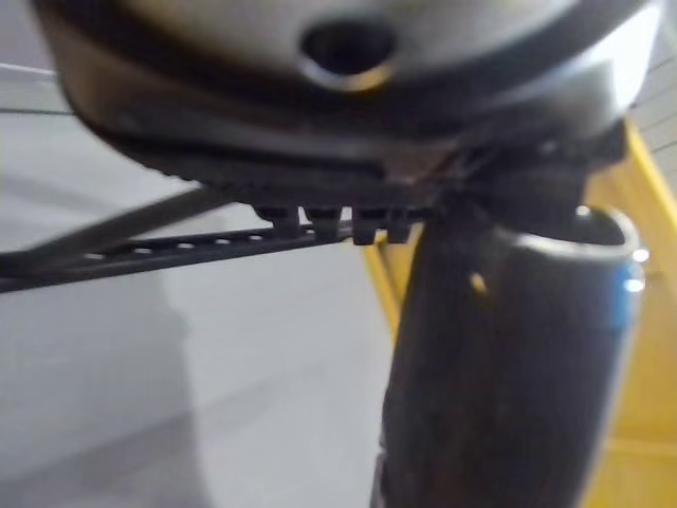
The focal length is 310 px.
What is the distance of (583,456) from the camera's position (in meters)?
0.043

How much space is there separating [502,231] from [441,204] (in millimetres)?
10

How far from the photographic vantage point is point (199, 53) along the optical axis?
0.111 feet

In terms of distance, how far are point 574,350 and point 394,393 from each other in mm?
31

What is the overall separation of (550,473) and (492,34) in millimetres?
56

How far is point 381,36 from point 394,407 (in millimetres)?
58

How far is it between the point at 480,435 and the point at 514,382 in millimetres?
10

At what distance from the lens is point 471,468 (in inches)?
1.92

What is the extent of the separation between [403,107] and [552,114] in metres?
0.018

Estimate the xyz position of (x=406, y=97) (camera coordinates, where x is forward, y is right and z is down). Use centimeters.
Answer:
(3.7, 0.6, -2.0)

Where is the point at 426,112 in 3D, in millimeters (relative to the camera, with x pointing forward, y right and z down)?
(38, 9, -19)

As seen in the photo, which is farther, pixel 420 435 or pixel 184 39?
pixel 420 435

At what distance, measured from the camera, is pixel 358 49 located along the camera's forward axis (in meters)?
0.037

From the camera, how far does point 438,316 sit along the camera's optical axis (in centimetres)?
5.0

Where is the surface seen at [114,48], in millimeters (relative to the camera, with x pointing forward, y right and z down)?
(33, -25, -24)

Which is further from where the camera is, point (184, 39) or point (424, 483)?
point (424, 483)

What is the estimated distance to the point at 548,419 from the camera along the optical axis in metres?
0.043

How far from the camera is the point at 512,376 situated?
0.145 ft

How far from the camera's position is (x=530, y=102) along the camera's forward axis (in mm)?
37

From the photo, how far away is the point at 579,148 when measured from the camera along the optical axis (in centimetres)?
4.2
